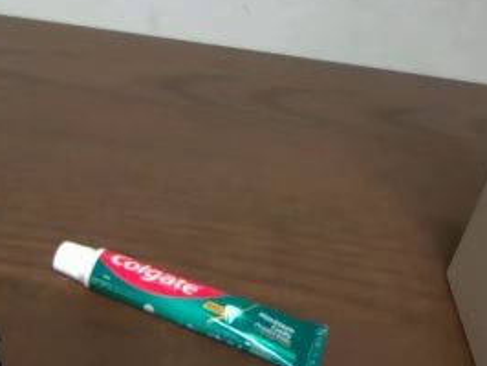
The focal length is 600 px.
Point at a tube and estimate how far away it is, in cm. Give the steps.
Location: (281, 339)
Edge pixels: (53, 260), (321, 353)
Size in the image = √((321 - 53)² + (353 - 260)²) = 284 px
Actual size ≈ 14.6 cm
Distance = focal length × actual size / size in the image = 600 × 14.6 / 284 = 30.8 cm
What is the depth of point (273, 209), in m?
0.40
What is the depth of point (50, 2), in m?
0.57
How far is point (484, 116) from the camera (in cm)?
57.9
